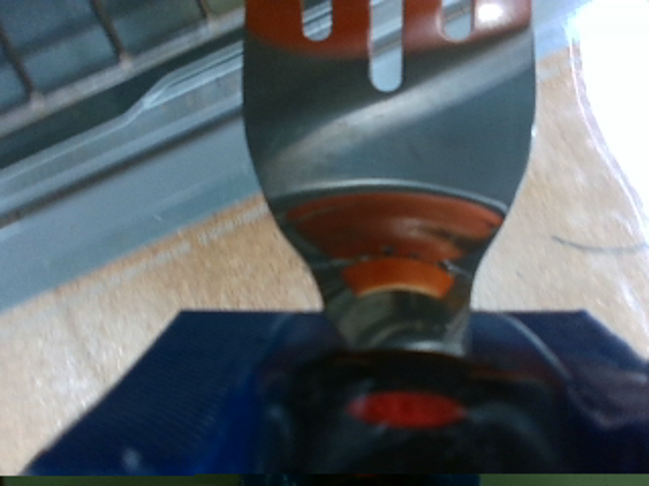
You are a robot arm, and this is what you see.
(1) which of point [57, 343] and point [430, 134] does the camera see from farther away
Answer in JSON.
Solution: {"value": "point [57, 343]"}
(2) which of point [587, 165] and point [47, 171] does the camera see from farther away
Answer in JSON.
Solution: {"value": "point [587, 165]"}
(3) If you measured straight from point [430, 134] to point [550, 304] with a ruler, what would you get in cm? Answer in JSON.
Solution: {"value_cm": 19.0}
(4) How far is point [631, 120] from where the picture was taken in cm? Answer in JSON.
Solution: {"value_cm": 27.0}
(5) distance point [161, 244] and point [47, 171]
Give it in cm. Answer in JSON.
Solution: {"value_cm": 9.1}
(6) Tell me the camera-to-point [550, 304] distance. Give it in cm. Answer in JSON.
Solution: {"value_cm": 27.0}
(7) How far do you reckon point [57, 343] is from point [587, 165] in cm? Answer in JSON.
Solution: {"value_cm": 23.1}
